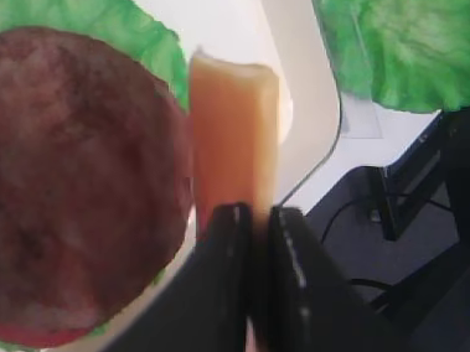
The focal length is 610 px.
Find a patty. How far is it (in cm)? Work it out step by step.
Position in the image: (47, 197)
Endpoints: (17, 324), (83, 36)
Size in pixels = sqrt((83 - 17)**2 + (324 - 36)**2) = 295 px
Actual size ~ 8.4 cm
Depth = focal length * actual size / size in pixels = 610 * 8.4 / 295 = 17.4 cm
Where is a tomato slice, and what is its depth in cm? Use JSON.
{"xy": [9, 334], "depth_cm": 17.1}
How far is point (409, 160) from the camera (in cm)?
161.1
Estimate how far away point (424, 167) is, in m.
1.67
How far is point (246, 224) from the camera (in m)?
0.11
